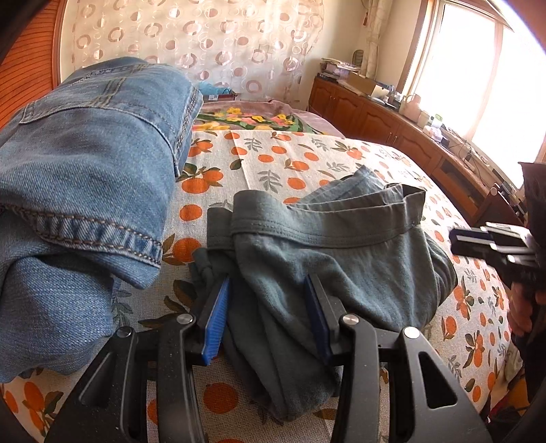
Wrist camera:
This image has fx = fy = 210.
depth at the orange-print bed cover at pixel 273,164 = 0.24m
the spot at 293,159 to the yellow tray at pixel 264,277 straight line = Yellow tray not visible
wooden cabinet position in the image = 409,133
